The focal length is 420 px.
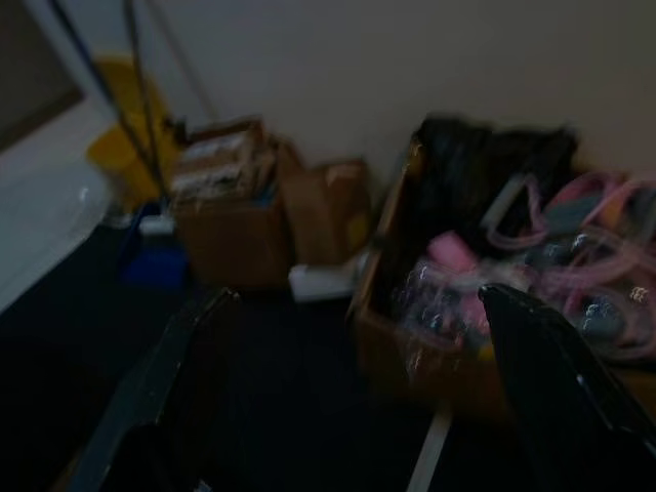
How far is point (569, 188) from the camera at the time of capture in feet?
2.145

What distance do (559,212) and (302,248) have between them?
522 millimetres

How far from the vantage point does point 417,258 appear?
2.208 ft

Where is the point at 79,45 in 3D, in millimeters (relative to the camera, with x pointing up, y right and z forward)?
(419, -531, 876)

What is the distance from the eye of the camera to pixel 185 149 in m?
0.989

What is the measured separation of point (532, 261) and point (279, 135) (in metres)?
0.669

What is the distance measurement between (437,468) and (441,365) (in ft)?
1.003

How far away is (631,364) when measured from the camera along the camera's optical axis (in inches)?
21.02

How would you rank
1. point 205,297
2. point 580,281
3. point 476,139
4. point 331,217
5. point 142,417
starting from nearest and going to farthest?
point 142,417 → point 205,297 → point 580,281 → point 476,139 → point 331,217

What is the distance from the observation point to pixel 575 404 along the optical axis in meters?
0.071

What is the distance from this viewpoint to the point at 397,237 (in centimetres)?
73.8

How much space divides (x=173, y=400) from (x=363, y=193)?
886mm

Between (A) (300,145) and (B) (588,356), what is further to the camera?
(A) (300,145)

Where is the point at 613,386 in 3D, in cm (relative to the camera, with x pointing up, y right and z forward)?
(-2.4, 4.7, 6.9)

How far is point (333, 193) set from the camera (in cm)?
87.3

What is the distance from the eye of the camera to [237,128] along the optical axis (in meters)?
0.973

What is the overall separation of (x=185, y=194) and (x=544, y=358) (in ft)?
3.060

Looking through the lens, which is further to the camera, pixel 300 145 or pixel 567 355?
pixel 300 145

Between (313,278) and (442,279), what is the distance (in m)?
0.421

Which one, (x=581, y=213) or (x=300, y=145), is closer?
(x=581, y=213)

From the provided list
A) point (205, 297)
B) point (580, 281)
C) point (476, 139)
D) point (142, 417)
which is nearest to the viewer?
point (142, 417)

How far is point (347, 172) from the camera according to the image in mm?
901

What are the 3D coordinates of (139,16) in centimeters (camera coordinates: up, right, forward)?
(53.0, -44.6, 96.7)
